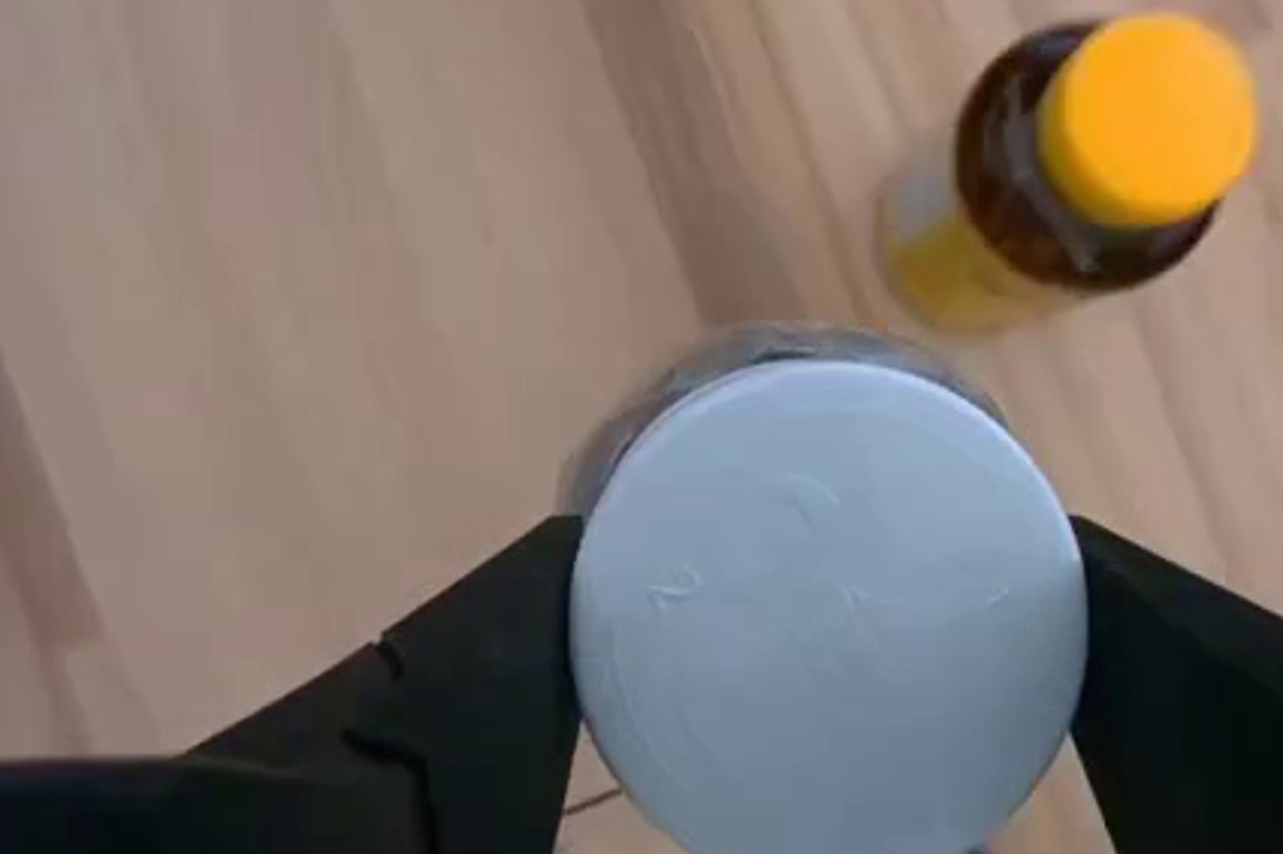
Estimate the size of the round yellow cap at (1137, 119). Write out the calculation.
True size ~ 4.8 cm
Opposite edges: (1039, 119), (1254, 119)
Apparent size = 1254 - 1039 = 215 px
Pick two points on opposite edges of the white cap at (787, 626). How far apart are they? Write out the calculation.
True size ~ 4.7 cm
Opposite edges: (572, 626), (1085, 626)
Apparent size = 1085 - 572 = 513 px
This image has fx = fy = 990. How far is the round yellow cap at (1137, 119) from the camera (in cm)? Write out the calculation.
Depth = focal length * true size / apparent size = 990 * 4.8 / 215 = 22.1 cm
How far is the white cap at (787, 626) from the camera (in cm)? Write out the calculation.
Depth = focal length * true size / apparent size = 990 * 4.7 / 513 = 9.1 cm
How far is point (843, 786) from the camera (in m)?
0.09
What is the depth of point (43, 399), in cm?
28.5
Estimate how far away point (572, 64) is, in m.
0.30
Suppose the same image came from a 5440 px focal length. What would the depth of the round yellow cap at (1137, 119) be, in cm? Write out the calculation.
Depth = focal length * true size / apparent size = 5440 * 4.8 / 215 = 121.5 cm
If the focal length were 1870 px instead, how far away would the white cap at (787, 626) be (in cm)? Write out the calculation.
Depth = focal length * true size / apparent size = 1870 * 4.7 / 513 = 17.1 cm
